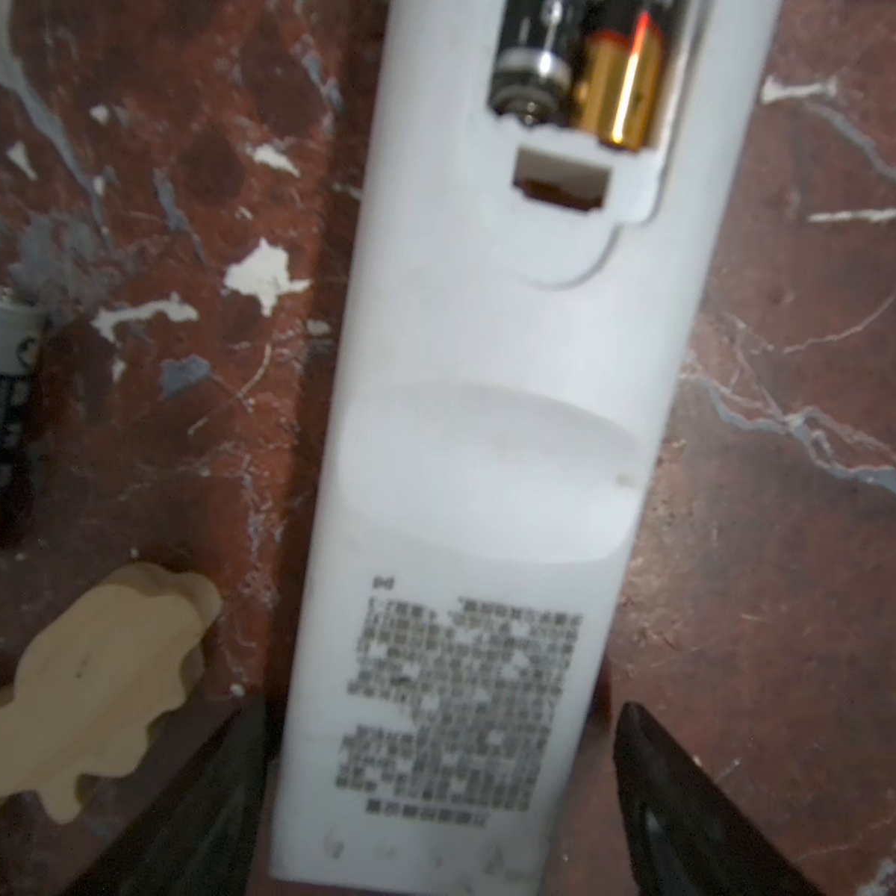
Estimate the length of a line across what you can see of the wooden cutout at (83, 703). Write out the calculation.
Physical span ≈ 2.8 cm
Edges: (37, 635), (129, 772)
Span in the image = √((129 − 37)² + (772 − 635)²) = 165 px
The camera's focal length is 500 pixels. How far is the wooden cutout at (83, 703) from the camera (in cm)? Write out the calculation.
Distance from the camera = focal length × physical span ÷ span in the image = 500 × 2.8 ÷ 165 = 8.5 cm
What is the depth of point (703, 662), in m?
0.099
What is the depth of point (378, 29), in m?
0.075
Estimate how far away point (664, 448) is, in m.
0.090
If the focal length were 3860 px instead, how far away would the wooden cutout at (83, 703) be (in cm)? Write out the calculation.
Distance from the camera = focal length × physical span ÷ span in the image = 3860 × 2.8 ÷ 165 = 65.5 cm
